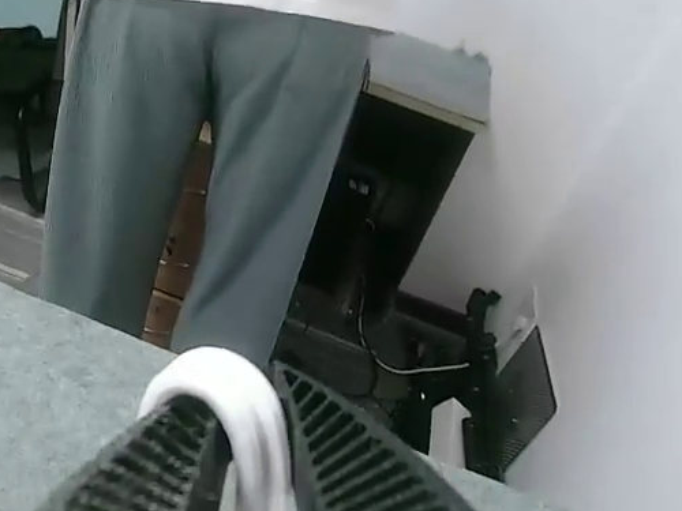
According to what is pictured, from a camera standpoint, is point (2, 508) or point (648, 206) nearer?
point (2, 508)

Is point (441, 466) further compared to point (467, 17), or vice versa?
point (467, 17)

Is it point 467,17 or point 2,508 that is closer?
point 2,508

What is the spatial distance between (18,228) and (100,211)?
814 mm

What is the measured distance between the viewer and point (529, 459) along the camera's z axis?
1.250 metres

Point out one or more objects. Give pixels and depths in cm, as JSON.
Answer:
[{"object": "white loop strap", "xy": [229, 399], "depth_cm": 11.6}]

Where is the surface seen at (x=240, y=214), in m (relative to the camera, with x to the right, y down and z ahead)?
(-0.148, -0.060, 0.906)

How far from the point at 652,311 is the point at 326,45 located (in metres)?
0.689

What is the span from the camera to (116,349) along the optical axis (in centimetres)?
52.3

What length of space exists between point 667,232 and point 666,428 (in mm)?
344

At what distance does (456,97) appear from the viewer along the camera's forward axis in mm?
1364

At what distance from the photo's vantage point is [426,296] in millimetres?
1849

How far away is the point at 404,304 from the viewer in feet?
5.941

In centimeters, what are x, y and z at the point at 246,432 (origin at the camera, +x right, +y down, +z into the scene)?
(-1.8, 3.3, 11.4)

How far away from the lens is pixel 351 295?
1734 mm

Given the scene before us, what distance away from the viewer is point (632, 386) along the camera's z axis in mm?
1035

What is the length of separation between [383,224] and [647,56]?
0.674 m

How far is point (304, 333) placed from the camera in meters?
1.587
